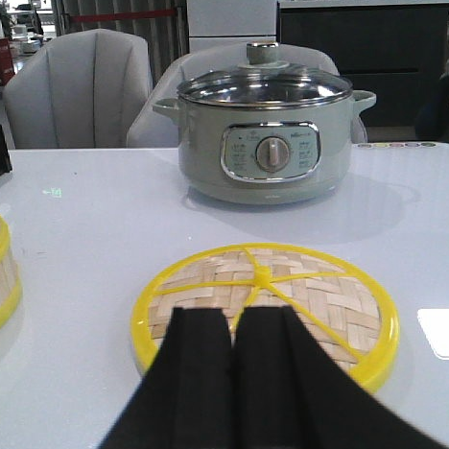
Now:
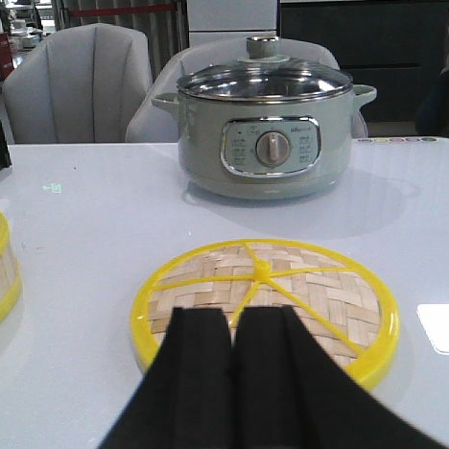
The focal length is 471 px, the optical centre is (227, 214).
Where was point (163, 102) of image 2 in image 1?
[163, 107]
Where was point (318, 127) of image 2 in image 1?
[317, 132]
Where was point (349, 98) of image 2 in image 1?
[349, 103]
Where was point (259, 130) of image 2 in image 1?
[259, 136]
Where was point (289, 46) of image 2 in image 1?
[288, 52]
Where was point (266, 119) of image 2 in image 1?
[266, 125]
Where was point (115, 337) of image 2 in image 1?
[115, 342]
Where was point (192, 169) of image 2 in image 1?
[192, 174]
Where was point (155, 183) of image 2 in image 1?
[156, 188]
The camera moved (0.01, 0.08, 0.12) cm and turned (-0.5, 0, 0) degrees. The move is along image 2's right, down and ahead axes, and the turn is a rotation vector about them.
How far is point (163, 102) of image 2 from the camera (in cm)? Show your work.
Match in image 1: (163, 107)
Lens distortion: small
Corrected for the turn = (163, 107) rotated by (0.5, 0, 0) degrees = (163, 103)
Parallax in y = 103 - 102 = 1 px, too small to triangulate
Depth by eye ~ 63.2 cm
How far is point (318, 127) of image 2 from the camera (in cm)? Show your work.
Match in image 1: (317, 132)
Lens distortion: small
Corrected for the turn = (317, 132) rotated by (0.5, 0, 0) degrees = (317, 128)
Parallax in x = 317 - 318 = -1 px, too small to triangulate
Depth by eye ~ 56.7 cm
